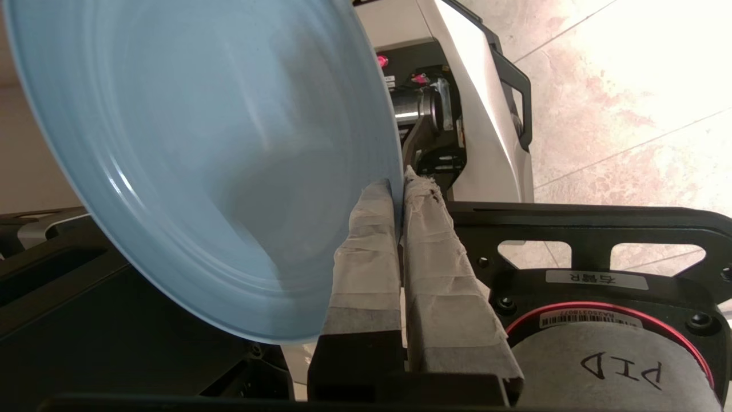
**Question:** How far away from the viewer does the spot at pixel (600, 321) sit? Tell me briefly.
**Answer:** In this image, the depth of the spot at pixel (600, 321) is roughly 161 mm.

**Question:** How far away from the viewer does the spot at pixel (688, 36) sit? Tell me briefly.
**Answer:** In this image, the depth of the spot at pixel (688, 36) is roughly 785 mm.

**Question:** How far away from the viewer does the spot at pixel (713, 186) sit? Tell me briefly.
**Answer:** In this image, the depth of the spot at pixel (713, 186) is roughly 898 mm.

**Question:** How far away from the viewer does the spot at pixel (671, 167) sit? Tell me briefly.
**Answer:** In this image, the depth of the spot at pixel (671, 167) is roughly 912 mm.

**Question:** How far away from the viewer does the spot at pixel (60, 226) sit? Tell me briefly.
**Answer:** In this image, the depth of the spot at pixel (60, 226) is roughly 365 mm.

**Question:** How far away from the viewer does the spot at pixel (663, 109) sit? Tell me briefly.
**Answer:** In this image, the depth of the spot at pixel (663, 109) is roughly 862 mm.

